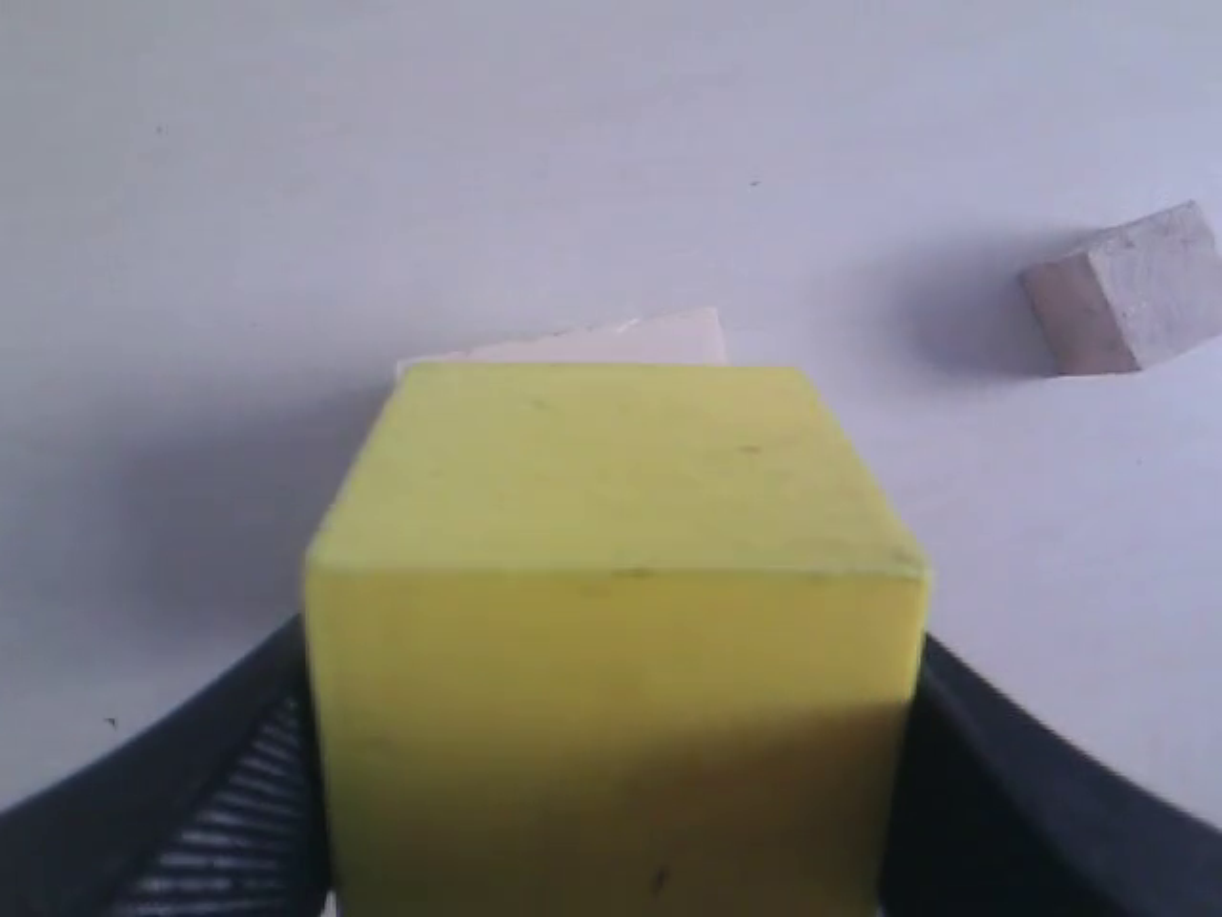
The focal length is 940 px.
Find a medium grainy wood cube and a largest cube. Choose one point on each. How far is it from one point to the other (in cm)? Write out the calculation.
Medium grainy wood cube: pixel (1131, 300), depth ≈ 28.0 cm
Largest cube: pixel (617, 597), depth ≈ 8.0 cm
Gap across the image ≈ 16.1 cm
Depth gap = 28.0 − 8.0 = 20.0 cm
Distance = √(gap across the image² + depth gap²) = √(16.1² + 20.0²) = 25.7 cm
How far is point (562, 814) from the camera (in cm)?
8.9
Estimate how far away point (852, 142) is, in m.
0.313
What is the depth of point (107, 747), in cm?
29.2
